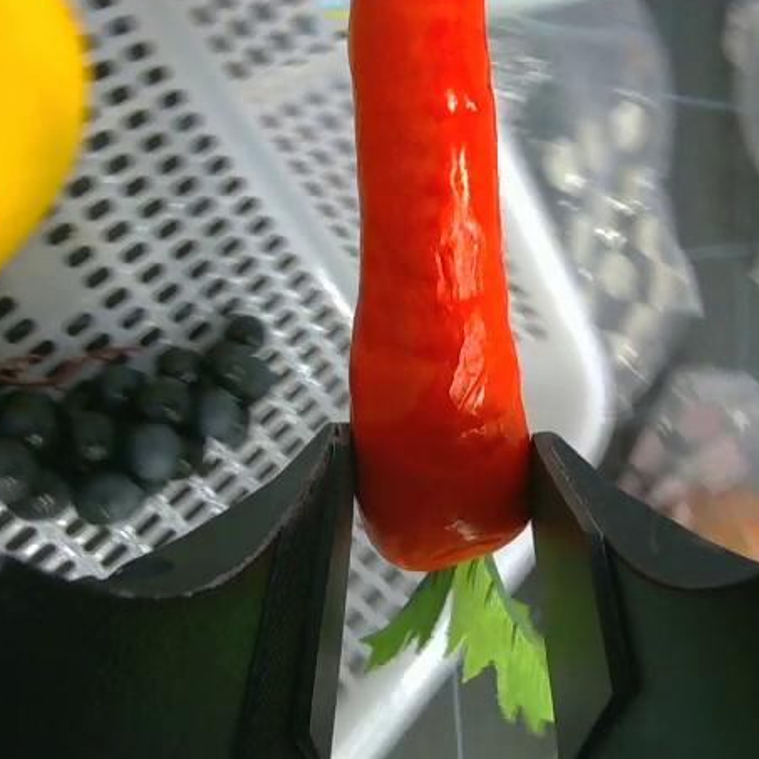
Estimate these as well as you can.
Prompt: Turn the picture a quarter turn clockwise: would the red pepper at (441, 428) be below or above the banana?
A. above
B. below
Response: B

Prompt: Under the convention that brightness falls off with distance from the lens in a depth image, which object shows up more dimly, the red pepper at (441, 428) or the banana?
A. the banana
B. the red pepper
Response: A

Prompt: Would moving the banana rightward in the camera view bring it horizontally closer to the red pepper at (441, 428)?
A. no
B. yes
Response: B

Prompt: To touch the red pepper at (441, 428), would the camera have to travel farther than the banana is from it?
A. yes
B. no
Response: B

